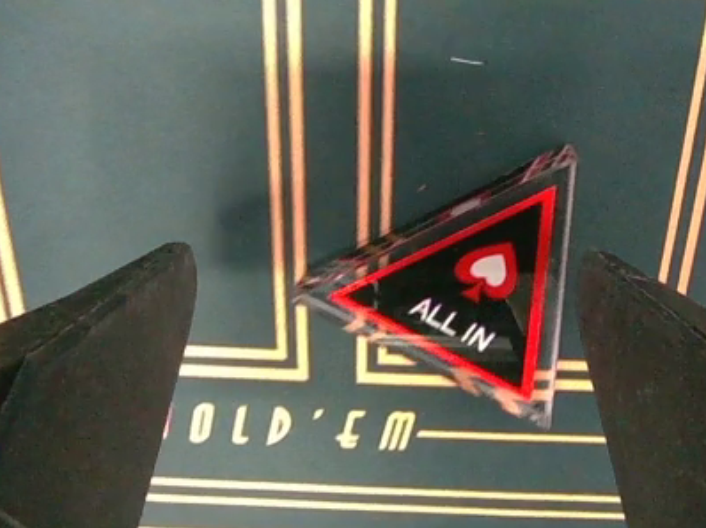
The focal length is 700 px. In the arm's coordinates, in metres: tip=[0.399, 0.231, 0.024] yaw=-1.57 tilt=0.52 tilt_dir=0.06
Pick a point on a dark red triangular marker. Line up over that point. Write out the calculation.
Dark red triangular marker: at (465, 293)
Where the gripper would land: (387, 245)
Offset right in the picture: about 0.018 m
Offset up in the picture: about -0.010 m
Picture right, in the arm's axes = (cos(yaw), sin(yaw)) = (cos(-1.57), sin(-1.57)) = (0.001, -1.000)
Picture up, in the arm's axes = (-sin(yaw), cos(yaw)) = (1.000, 0.001)
Move = offset right * picture right + offset up * picture up = 0.018 * (0.001, -1.000) + (-0.010) * (1.000, 0.001) = (-0.010, -0.018) m
Target = tip + move = (0.399, 0.231) + (-0.010, -0.018) = (0.389, 0.213) m
Distance to move = sqrt((-0.010)^2 + (-0.018)^2) = 0.021 m
Lined up already (within 0.02 m)? 0.021 >= 0.02, so no
